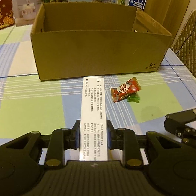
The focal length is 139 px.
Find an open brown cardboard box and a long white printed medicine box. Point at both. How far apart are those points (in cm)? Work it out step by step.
Open brown cardboard box: at (97, 49), depth: about 28.7 cm
Long white printed medicine box: at (93, 105), depth: about 14.5 cm
Difference across the image: about 10.1 cm
Depth difference = 28.7 - 14.5 = 14.2 cm
Straight-line distance = sqrt(difference across the image^2 + depth difference^2) = sqrt(10.1^2 + 14.2^2) = 17.4 cm
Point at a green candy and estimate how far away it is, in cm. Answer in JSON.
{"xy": [133, 99], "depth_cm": 31.9}
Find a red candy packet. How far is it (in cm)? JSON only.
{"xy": [125, 89], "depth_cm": 30.3}
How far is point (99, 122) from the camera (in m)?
0.133
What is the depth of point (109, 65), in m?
0.331
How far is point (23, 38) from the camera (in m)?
0.443
